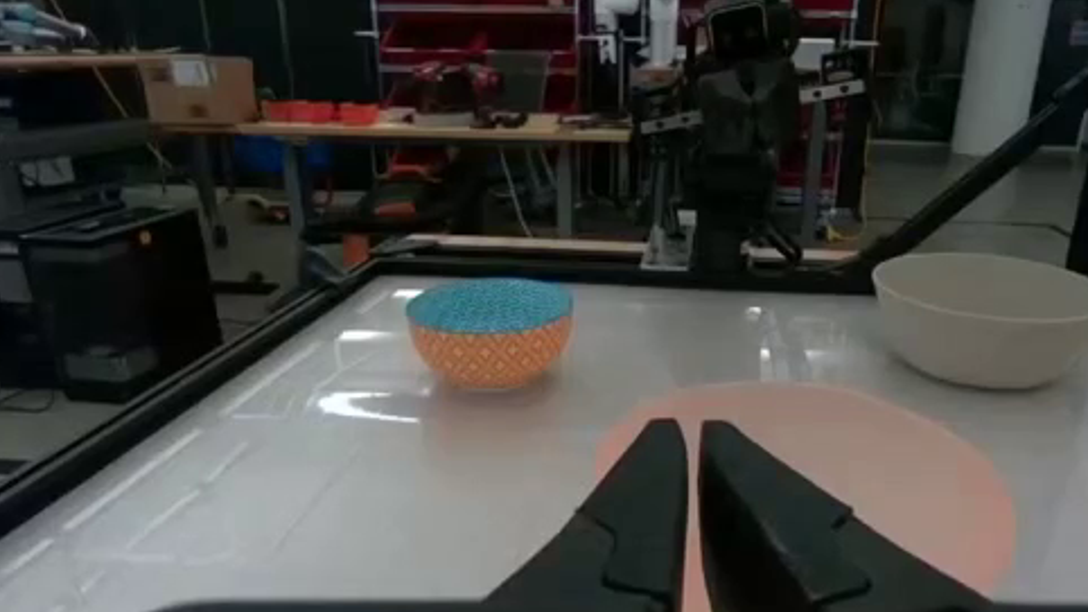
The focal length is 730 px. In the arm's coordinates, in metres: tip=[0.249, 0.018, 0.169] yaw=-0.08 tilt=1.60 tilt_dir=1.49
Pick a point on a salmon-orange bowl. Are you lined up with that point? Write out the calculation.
Salmon-orange bowl: pixel (463, 333)
Where the gripper would land if it went straight down: below the image
Error right in the image: about -0.131 m
Error up in the image: about 0.380 m
Image right, in the arm's axes = (cos(yaw), sin(yaw)) = (cos(-0.08), sin(-0.08)) = (0.997, -0.080)
Image up, in the arm's axes = (-sin(yaw), cos(yaw)) = (0.080, 0.997)
Move = error right * image right + error up * image up = -0.131 * (0.997, -0.080) + 0.380 * (0.080, 0.997) = (-0.100, 0.389) m
New position = tip + move = (0.249, 0.018) + (-0.100, 0.389) = (0.149, 0.407) m
Distance to move = sqrt((-0.100)^2 + 0.389^2) = 0.402 m
Lined up (within 0.02 m)? 0.402 >= 0.02, so no
